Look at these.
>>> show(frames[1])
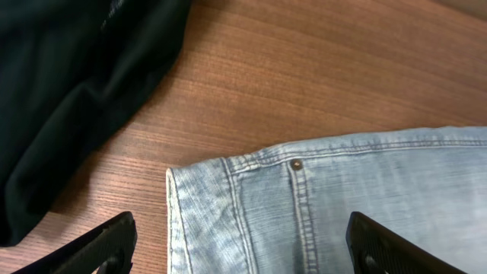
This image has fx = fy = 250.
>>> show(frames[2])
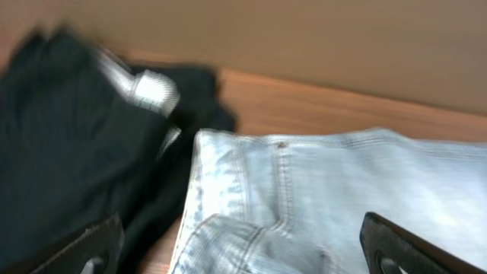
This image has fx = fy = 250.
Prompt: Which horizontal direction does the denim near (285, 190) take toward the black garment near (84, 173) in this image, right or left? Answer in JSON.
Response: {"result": "left"}

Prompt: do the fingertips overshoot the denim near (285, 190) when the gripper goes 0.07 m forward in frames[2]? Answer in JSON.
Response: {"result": false}

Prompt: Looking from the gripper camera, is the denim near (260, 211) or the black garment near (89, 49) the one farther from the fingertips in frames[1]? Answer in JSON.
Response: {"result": "black garment"}

